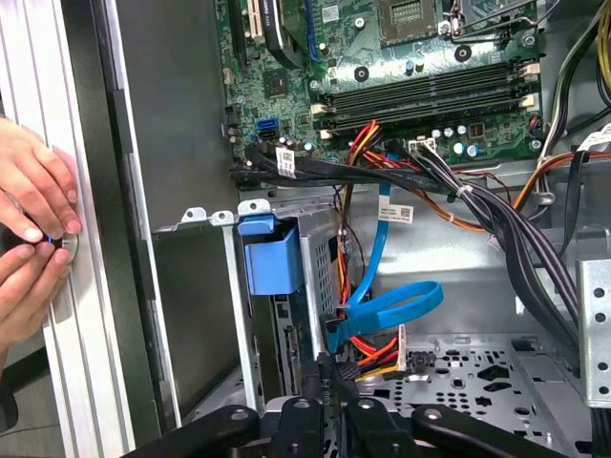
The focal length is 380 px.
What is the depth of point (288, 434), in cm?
9.4
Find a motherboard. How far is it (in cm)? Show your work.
Pixel: (315, 69)
Edges: (223, 82), (539, 82)
Apparent size = 539 - 223 = 316 px
Physical size: about 24.2 cm
Depth = focal length * physical size / apparent size = 380 * 24.2 / 316 = 29.1 cm
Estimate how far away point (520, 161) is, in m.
0.278
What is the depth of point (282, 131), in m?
0.322
